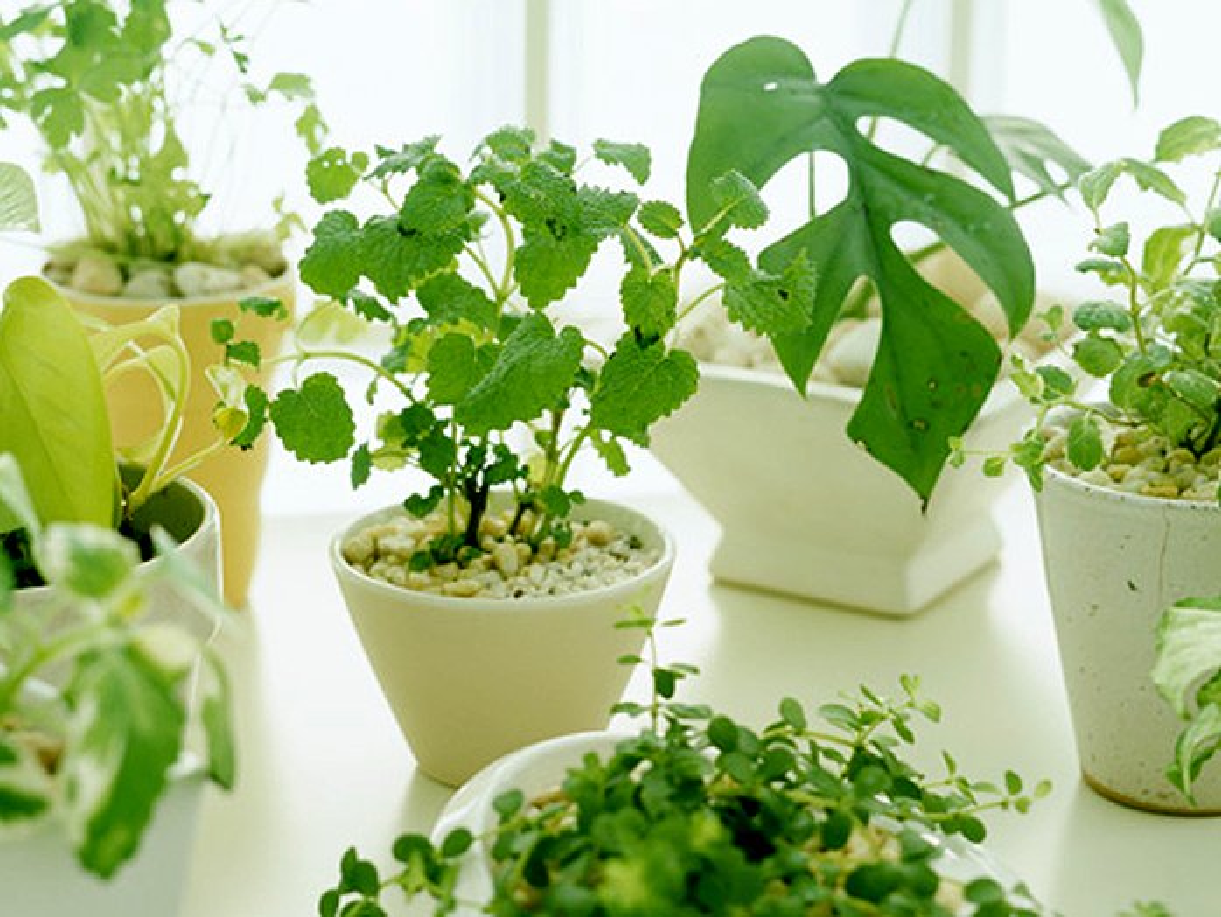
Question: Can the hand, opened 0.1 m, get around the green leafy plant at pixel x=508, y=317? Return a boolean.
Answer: false

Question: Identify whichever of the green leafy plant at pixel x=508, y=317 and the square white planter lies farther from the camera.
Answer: the square white planter

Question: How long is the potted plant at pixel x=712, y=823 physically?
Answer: 0.21 m

